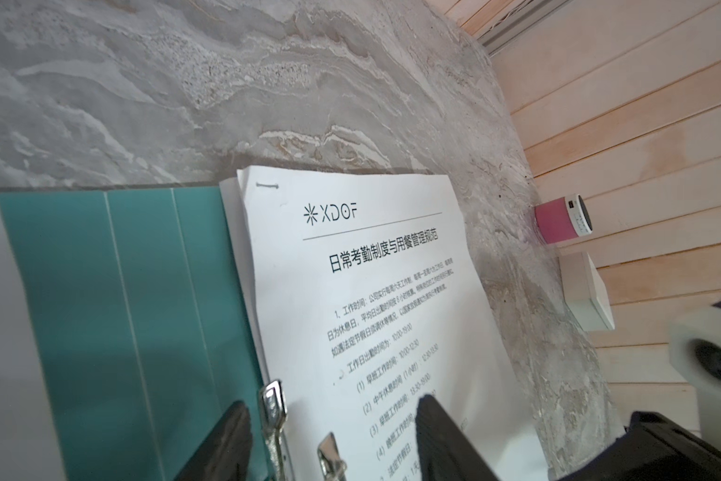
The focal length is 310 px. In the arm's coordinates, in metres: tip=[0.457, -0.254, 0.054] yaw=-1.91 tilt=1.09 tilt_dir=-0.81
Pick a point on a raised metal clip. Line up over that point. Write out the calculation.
Raised metal clip: pixel (274, 408)
Spot straight below the gripper: (287, 413)
Gap right in the image ~ -0.005 m
Gap up in the image ~ 0.002 m
Image right, in the arm's axes = (cos(yaw), sin(yaw)) = (cos(-1.91), sin(-1.91)) = (-0.333, -0.943)
Image up, in the arm's axes = (-sin(yaw), cos(yaw)) = (0.943, -0.333)
Move = gap right * image right + gap up * image up = -0.005 * (-0.333, -0.943) + 0.002 * (0.943, -0.333) = (0.004, 0.004) m
Target = tip + move = (0.457, -0.254) + (0.004, 0.004) = (0.461, -0.250) m
Length of the move = sqrt(0.004**2 + 0.004**2) = 0.006 m
Lined up already (within 0.02 m)? 0.006 < 0.02, so yes
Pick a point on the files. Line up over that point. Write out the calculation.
Files: pixel (378, 286)
Spot straight below the gripper: (287, 413)
Gap right in the image ~ 0.065 m
Gap up in the image ~ 0.058 m
Image right, in the arm's axes = (cos(yaw), sin(yaw)) = (cos(-1.91), sin(-1.91)) = (-0.333, -0.943)
Image up, in the arm's axes = (-sin(yaw), cos(yaw)) = (0.943, -0.333)
Move = gap right * image right + gap up * image up = 0.065 * (-0.333, -0.943) + 0.058 * (0.943, -0.333) = (0.033, -0.081) m
Target = tip + move = (0.457, -0.254) + (0.033, -0.081) = (0.490, -0.335) m
Length of the move = sqrt(0.033**2 + (-0.081)**2) = 0.087 m
Lined up already (within 0.02 m)? 0.087 >= 0.02, so no
